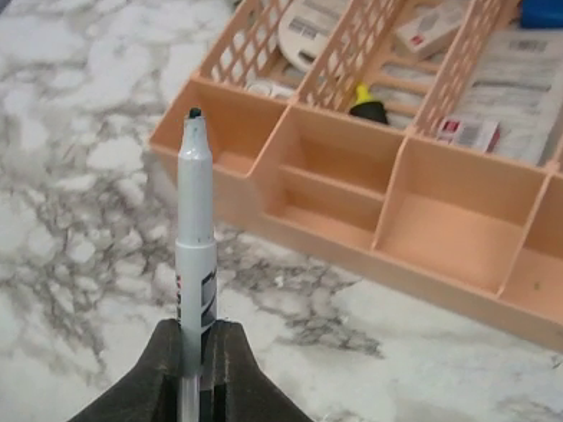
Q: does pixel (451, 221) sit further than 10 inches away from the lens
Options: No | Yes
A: Yes
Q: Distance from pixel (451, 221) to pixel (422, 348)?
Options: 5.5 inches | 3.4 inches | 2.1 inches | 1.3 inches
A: 3.4 inches
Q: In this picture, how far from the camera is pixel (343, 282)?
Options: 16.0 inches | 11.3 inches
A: 16.0 inches
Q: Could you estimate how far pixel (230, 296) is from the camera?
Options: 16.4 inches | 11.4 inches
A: 16.4 inches
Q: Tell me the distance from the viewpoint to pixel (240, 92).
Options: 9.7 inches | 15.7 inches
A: 15.7 inches
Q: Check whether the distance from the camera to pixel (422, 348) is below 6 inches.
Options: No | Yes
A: No
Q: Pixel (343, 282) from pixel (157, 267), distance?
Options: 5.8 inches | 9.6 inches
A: 5.8 inches
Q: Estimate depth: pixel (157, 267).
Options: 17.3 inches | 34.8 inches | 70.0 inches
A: 17.3 inches
